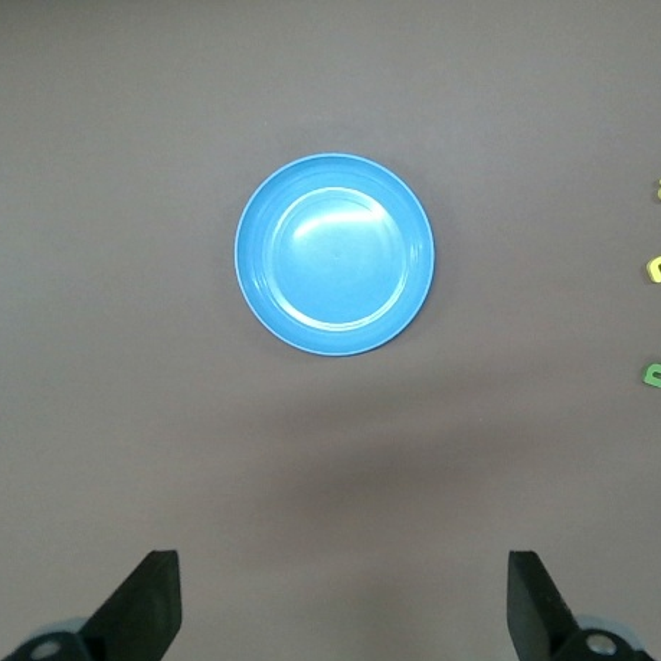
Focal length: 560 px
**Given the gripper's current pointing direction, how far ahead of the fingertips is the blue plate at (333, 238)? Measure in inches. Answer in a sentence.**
The approach depth from the fingertips to the blue plate at (333, 238) is about 16.3 in.

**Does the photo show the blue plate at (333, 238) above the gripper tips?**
Yes.

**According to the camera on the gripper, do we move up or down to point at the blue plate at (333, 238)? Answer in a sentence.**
To point straight at the blue plate at (333, 238), the robot's hand shifts in its camera picture up.

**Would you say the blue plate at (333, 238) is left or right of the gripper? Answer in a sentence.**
The blue plate at (333, 238) lies to the gripper's left.

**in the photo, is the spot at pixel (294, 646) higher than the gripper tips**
No.

